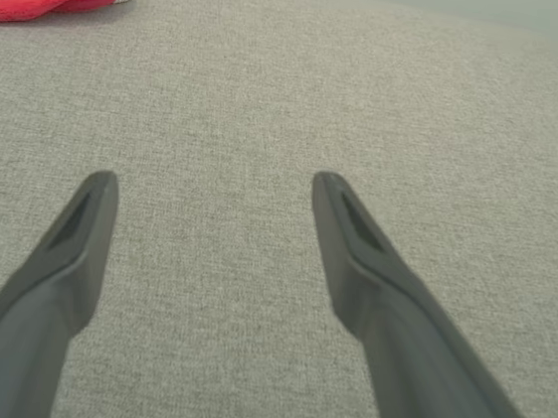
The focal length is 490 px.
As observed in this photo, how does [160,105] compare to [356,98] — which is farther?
[356,98]

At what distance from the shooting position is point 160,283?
7.56 inches

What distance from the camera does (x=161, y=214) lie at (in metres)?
0.211

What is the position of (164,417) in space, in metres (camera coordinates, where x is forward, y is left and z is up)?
(0.167, 0.039, -0.071)

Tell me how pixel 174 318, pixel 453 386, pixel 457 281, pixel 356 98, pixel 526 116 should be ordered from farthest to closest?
pixel 526 116, pixel 356 98, pixel 457 281, pixel 174 318, pixel 453 386

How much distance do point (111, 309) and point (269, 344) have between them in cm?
6.1

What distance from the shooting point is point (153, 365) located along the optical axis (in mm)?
174

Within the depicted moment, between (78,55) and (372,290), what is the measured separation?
25.4 centimetres

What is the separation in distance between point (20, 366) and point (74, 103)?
0.674 ft

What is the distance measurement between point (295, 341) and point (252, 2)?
29.3 cm

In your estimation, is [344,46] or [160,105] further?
[344,46]

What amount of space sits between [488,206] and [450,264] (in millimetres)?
51

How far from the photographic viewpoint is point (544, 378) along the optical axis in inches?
8.48

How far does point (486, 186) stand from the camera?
0.914 feet

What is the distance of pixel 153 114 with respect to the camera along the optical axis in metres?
0.250

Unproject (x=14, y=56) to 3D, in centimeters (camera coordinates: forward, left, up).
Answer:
(25.7, 15.4, 8.9)

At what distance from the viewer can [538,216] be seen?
27.3cm

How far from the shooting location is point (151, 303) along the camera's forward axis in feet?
0.611

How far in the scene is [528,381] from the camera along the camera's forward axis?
8.36 inches

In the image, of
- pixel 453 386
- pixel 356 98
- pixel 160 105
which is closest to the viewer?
pixel 453 386

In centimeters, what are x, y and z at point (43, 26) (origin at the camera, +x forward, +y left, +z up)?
(28.5, 15.1, 11.8)

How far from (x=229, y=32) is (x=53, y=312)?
0.298 m
